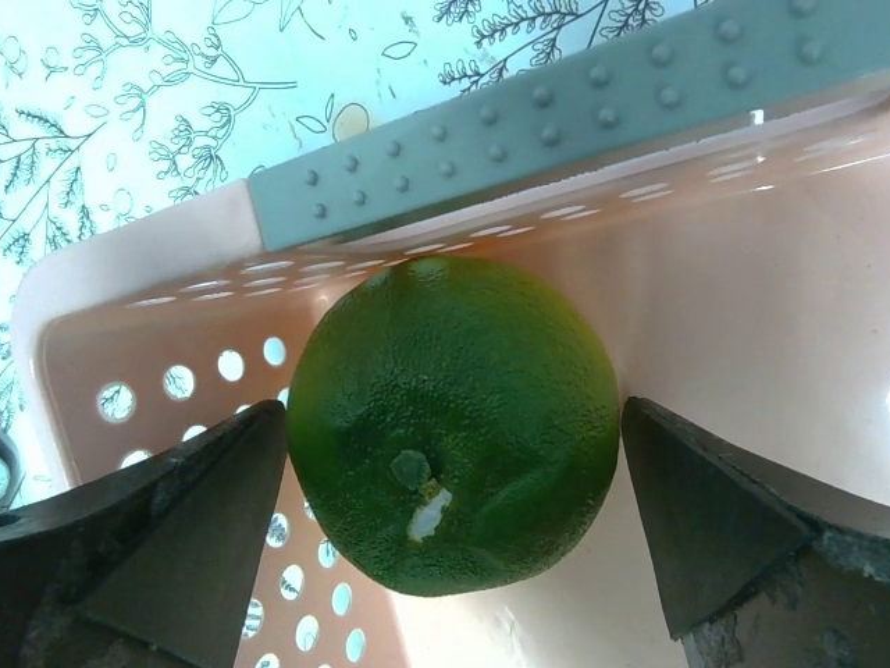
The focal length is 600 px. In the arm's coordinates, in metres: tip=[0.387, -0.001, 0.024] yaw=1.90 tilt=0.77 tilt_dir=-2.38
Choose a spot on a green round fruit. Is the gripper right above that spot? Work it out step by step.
Green round fruit: at (454, 414)
Spot straight below the gripper: (454, 414)
Gap right in the image ≈ 0.014 m
Gap up in the image ≈ 0.012 m
Image right, in the arm's axes = (cos(yaw), sin(yaw)) = (cos(1.90), sin(1.90)) = (-0.323, 0.946)
Image up, in the arm's axes = (-sin(yaw), cos(yaw)) = (-0.946, -0.323)
Move = gap right × image right + gap up × image up = 0.014 × (-0.323, 0.946) + 0.012 × (-0.946, -0.323) = (-0.016, 0.009) m
Target = tip + move = (0.387, -0.001) + (-0.016, 0.009) = (0.371, 0.008) m
Distance to move = √((-0.016)² + 0.009²) = 0.018 m
Lined up (within 0.02 m)? 0.018 < 0.02, so yes
